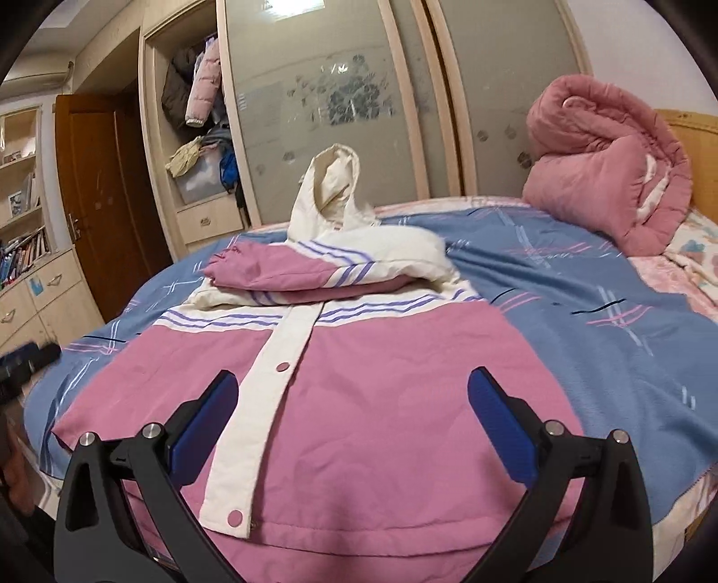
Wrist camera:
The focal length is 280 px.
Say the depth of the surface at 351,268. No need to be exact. Close to 39 cm.
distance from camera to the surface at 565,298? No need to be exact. Approximately 31 cm.
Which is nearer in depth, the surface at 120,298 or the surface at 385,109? Going with the surface at 385,109.
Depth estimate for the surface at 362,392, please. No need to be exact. The surface at 362,392 sits about 22 cm away.
